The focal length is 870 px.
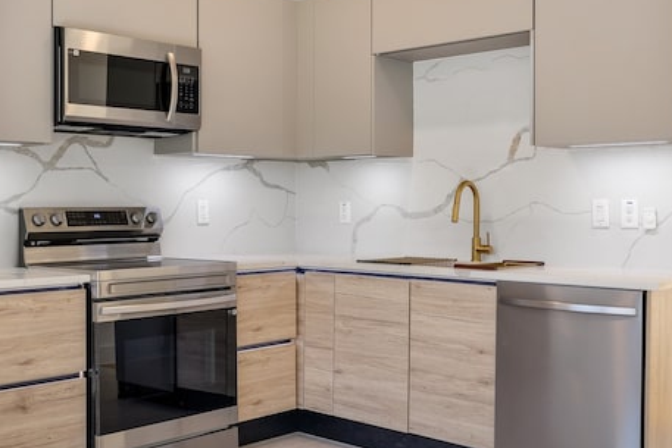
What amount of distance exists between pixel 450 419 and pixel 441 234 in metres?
1.00

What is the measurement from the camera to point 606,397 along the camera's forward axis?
3.10 metres

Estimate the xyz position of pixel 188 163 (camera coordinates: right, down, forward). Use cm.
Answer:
(-73, -30, 426)

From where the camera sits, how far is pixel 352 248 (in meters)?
4.60

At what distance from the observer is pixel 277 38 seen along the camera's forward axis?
4.29 meters

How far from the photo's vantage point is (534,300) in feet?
10.7

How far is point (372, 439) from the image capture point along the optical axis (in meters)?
3.87

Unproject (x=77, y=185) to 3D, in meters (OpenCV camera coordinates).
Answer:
(-1.14, -0.17, 3.77)

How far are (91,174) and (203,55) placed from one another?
2.42 feet

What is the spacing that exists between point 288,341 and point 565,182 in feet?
4.65

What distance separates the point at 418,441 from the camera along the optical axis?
146 inches

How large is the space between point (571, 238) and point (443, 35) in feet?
3.37

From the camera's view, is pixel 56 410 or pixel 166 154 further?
pixel 166 154

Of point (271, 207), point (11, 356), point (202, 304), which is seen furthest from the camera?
point (271, 207)

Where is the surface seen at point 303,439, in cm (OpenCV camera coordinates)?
(-15, 100, 407)

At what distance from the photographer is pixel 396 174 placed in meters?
4.39

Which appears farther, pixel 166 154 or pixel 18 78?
pixel 166 154

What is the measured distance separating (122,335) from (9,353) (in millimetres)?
445

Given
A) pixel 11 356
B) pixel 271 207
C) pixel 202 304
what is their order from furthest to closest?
pixel 271 207
pixel 202 304
pixel 11 356

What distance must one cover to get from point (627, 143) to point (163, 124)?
73.8 inches

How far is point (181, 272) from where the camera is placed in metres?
3.48

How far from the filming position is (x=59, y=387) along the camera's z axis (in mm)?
3129

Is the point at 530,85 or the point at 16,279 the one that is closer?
the point at 16,279
